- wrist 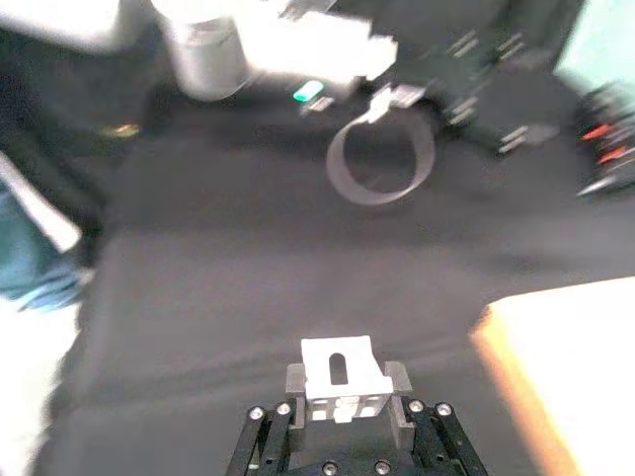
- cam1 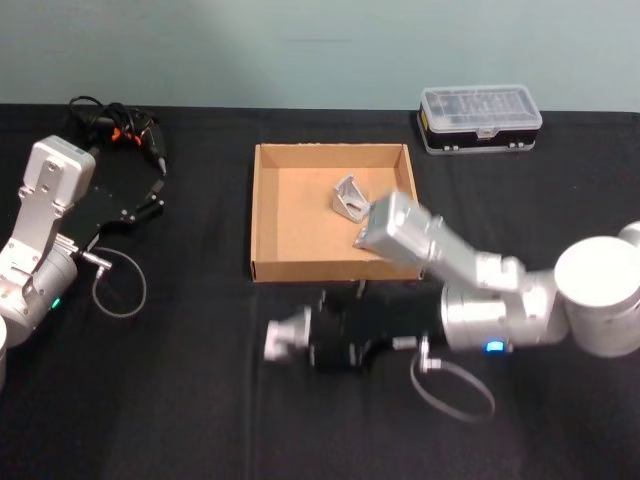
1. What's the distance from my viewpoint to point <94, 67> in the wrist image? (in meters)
0.755
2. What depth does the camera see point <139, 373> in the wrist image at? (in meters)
0.253
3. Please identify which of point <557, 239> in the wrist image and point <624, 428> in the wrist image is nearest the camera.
point <624, 428> in the wrist image
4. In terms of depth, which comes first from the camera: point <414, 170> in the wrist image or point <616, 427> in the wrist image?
point <616, 427> in the wrist image
